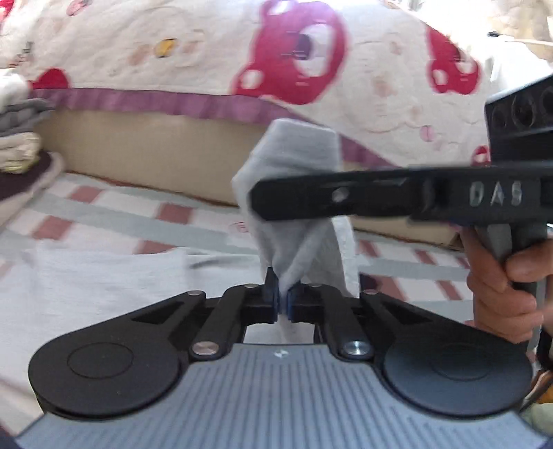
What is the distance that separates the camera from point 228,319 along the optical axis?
0.08m

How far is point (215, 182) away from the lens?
51.7cm

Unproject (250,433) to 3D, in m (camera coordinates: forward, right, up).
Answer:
(0.036, -0.006, -0.041)

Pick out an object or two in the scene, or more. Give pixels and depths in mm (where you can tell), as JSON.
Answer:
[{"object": "light grey garment", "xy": [294, 162]}, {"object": "bear-print cover", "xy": [242, 52], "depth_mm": 392}, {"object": "checked mat", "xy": [104, 214], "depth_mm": 389}]

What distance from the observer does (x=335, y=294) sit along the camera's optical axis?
96 millimetres

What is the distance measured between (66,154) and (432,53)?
862mm

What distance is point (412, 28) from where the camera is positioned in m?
0.38

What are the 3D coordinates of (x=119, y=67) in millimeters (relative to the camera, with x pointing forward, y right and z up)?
(376, -313, 295)

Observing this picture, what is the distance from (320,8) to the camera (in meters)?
0.36

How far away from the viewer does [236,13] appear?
36.1cm

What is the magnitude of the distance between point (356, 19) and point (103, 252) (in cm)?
59.3

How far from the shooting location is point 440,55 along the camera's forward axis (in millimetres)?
404

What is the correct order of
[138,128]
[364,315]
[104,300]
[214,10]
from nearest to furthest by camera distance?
[364,315], [104,300], [214,10], [138,128]

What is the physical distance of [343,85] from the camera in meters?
0.43

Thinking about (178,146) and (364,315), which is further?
(178,146)

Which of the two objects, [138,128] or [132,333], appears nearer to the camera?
[132,333]

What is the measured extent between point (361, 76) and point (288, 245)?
0.44m

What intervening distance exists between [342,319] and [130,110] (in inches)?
20.49
